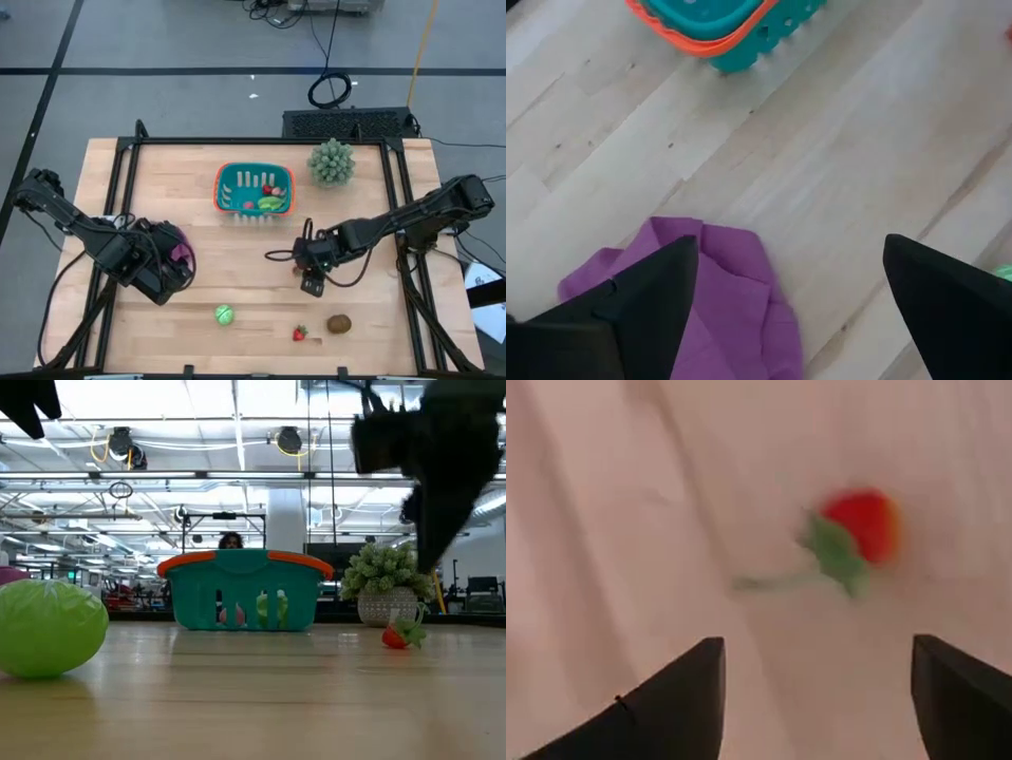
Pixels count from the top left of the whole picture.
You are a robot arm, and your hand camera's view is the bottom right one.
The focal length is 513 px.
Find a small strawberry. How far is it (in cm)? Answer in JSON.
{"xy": [858, 528], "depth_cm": 15.0}
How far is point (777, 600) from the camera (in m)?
0.173
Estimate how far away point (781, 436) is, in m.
0.167
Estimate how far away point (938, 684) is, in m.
0.090
